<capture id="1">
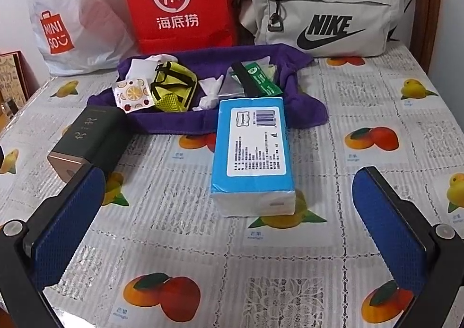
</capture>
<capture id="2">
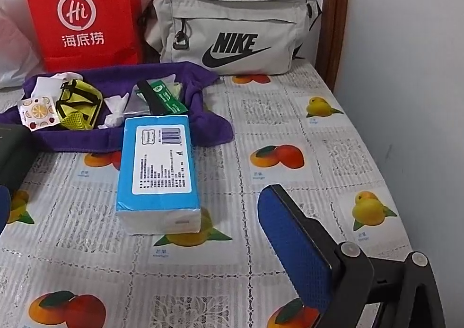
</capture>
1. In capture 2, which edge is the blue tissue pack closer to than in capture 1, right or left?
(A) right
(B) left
(B) left
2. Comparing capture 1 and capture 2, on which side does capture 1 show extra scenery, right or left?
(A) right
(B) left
(B) left
